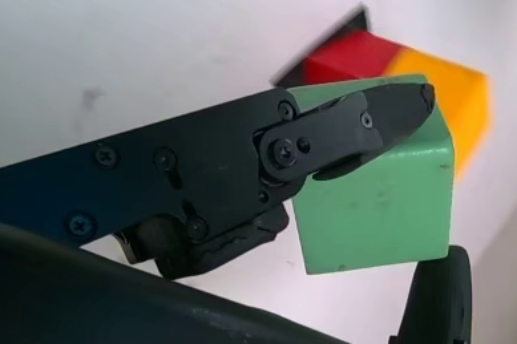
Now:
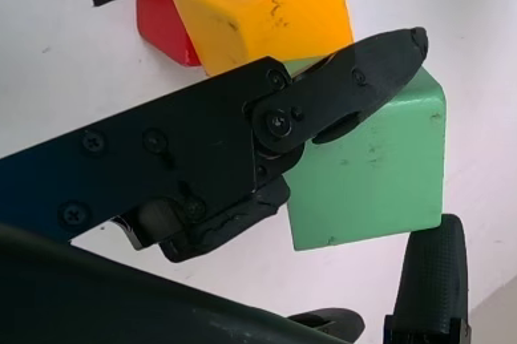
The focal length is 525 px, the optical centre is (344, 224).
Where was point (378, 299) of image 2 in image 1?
[460, 233]
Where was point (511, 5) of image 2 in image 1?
out of view
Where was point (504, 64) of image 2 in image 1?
out of view
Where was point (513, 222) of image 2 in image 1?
out of view
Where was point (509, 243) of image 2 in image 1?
out of view
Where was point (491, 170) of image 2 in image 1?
out of view
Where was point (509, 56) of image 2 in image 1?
out of view
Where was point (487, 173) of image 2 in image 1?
out of view
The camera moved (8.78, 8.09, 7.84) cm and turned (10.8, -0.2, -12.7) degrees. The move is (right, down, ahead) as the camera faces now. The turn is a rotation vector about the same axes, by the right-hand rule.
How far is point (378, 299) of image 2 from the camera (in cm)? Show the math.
Same point in image 1: (460, 233)
Lens distortion: small
Corrected for the turn = (460, 233) rotated by (-10.8, 0.2, 12.7) degrees = (449, 359)
Disparity in x = 449 - 378 = 71 px
Pixels from centre = 449 - 344 = 105 px
Depth = (focal length * move right - pixels from centre * move ahead) / disparity = (525 * 8.78 - 105 * 7.84) / 71 = (4609.5 - 823.2) / 71 = 3786.3 / 71 = 53.3 cm
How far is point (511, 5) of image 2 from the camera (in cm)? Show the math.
Same point in image 1: out of view, so can't triangulate
Estimated depth ≈ 44.3 cm
